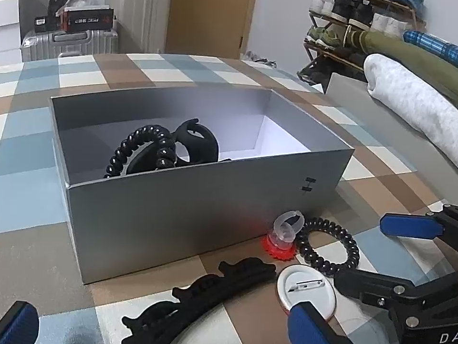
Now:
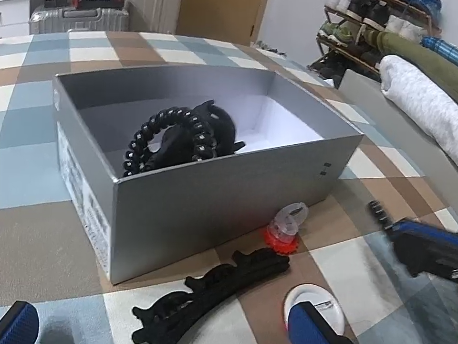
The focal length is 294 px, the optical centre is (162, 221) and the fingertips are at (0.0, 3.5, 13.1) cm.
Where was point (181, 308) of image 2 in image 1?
[168, 316]
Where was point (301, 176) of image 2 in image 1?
[286, 187]
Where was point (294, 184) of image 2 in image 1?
[277, 194]
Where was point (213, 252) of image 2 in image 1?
[197, 262]
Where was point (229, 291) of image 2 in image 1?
[216, 299]
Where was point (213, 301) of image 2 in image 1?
[200, 309]
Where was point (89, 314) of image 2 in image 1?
[83, 325]
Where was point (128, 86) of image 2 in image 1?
[114, 107]
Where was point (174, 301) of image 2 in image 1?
[162, 310]
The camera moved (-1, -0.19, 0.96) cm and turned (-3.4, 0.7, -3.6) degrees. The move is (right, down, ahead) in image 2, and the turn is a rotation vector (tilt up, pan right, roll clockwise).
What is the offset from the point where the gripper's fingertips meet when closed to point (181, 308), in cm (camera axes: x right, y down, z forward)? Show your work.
Match in image 1: (168, 316)
Lens distortion: small
Without the rotation = (168, 316) rotated by (3.4, -0.7, 3.6) degrees = (159, 297)
Disparity in x = 159 - 181 = -22 px
Pixels from centre = 159 - 162 = -3 px
Depth = (focal length * move right - pixels from centre * move ahead) / disparity = (294 * (-1) - (-3) * 0.96) / (-22) = (-294 - (-2.88)) / (-22) = -291.12 / (-22) = 13.2 cm
Right of the camera = (x - centre x) * depth / focal length = (181 - 162) * 13.2 / 294 = 0.9 cm
Down from the camera = (y - centre y) * depth / focal length = (308 - 221) * 13.2 / 294 = 3.9 cm
Offset = (right, down, depth) - fingertips = (0.9, 3.9, 13.2) - (0.0, 3.5, 13.1) = (0.9, 0.4, 0.1) cm
Would closing now pinch that exact spot? yes
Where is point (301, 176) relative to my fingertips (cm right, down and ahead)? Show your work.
Match in image 1: (286, 187)
Lens distortion: too large to triangulate
Depth ≈ 15.3 cm
Right of the camera ≈ 7.9 cm
Down from the camera ≈ -2.6 cm
Offset = (right, down, depth) - fingertips = (7.9, -2.6, 15.3) - (0.0, 3.5, 13.1) = (7.9, -6.1, 2.2) cm
Would closing now pinch that exact spot? no
